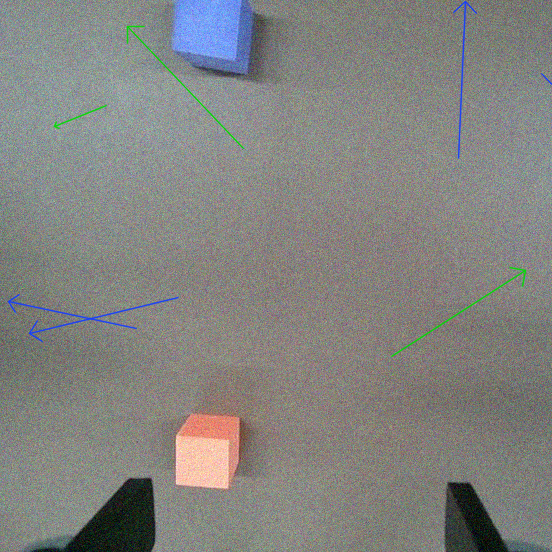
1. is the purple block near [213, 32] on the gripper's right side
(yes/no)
No
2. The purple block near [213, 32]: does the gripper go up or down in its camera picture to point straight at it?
up
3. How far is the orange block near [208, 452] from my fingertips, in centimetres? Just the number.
42.9
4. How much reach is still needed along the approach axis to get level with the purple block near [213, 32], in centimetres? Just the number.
32.2
